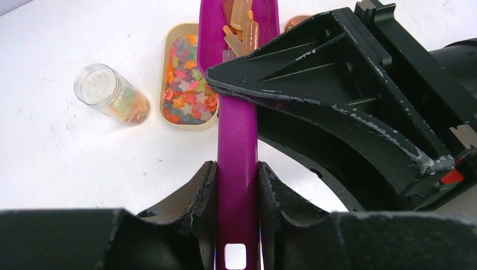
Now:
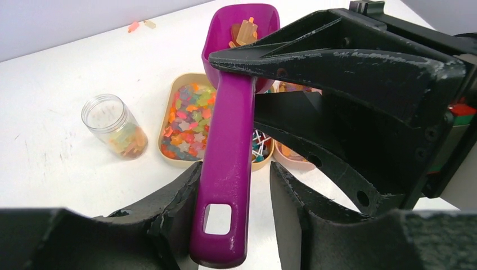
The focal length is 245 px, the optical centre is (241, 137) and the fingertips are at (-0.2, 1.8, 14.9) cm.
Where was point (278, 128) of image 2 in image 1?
[281, 144]
